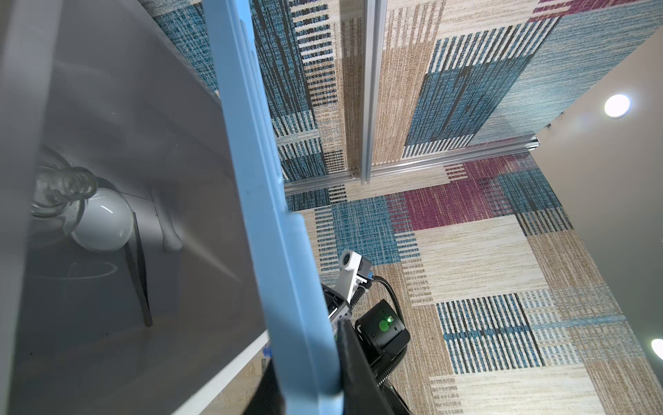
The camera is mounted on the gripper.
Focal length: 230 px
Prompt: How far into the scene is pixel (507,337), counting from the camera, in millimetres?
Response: 616mm

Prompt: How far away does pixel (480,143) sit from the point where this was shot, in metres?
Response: 0.77m

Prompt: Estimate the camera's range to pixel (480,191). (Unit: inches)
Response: 30in

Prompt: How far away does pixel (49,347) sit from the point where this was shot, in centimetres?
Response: 22cm

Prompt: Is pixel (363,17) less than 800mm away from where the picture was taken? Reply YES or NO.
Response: YES

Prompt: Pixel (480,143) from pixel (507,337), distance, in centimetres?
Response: 54cm

